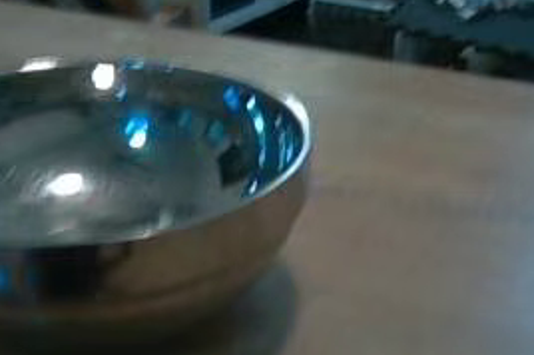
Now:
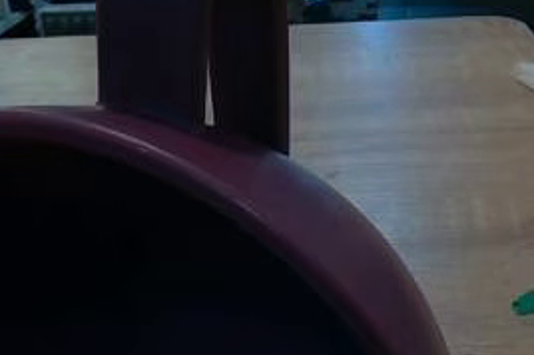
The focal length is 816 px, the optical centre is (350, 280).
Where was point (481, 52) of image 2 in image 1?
out of view
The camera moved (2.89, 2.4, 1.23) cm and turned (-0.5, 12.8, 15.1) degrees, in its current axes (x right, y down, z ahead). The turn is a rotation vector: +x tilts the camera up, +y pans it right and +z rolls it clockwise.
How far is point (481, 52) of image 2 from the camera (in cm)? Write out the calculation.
In image 1: out of view, so can't triangulate
Depth by eye: about 50.5 cm
